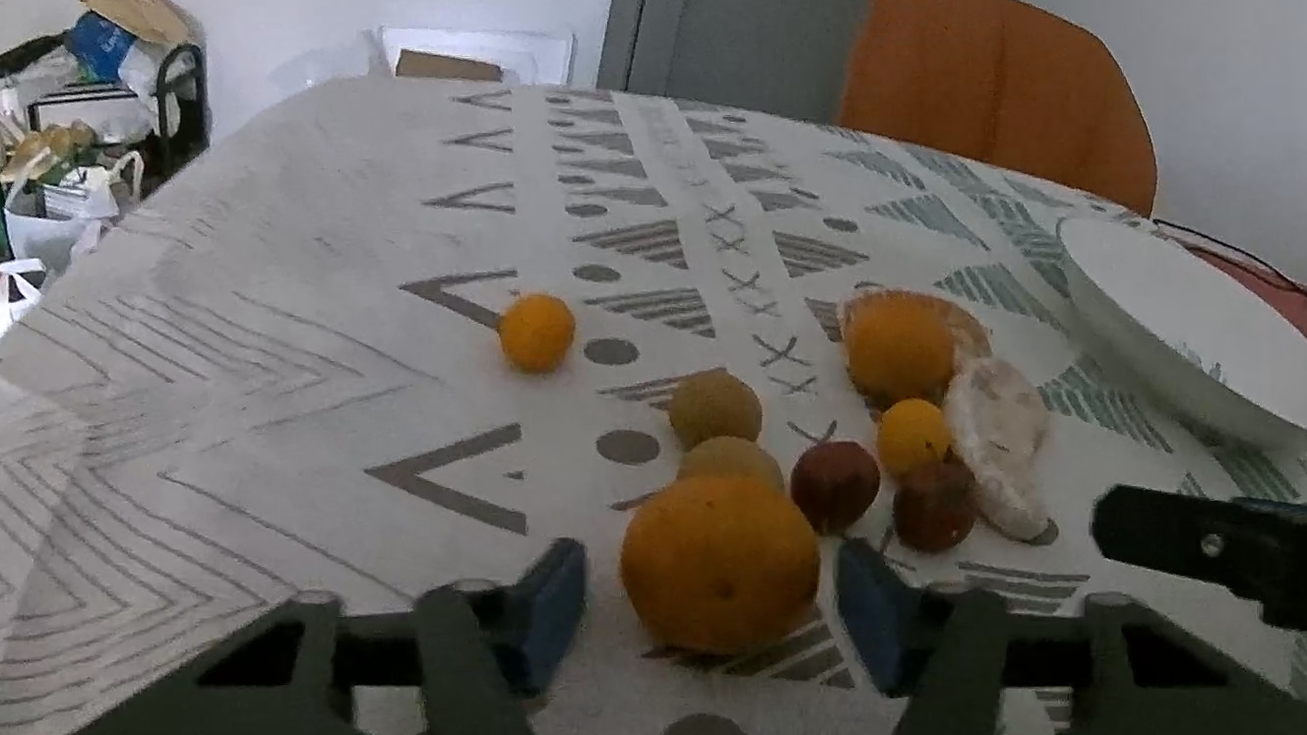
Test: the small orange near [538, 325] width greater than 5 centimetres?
nope
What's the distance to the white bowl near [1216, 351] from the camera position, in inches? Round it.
The camera sees the white bowl near [1216, 351] at a depth of 15 inches.
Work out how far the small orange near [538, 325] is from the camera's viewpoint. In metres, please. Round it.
Along the camera's viewing axis, the small orange near [538, 325] is 0.23 metres out.
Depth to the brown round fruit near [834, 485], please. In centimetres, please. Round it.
The distance between the lens and the brown round fruit near [834, 485] is 20 centimetres.
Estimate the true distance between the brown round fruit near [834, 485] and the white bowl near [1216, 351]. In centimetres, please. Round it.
The direct distance between the brown round fruit near [834, 485] and the white bowl near [1216, 351] works out to 33 centimetres.
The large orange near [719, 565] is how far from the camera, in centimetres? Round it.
Along the camera's viewing axis, the large orange near [719, 565] is 15 centimetres out.
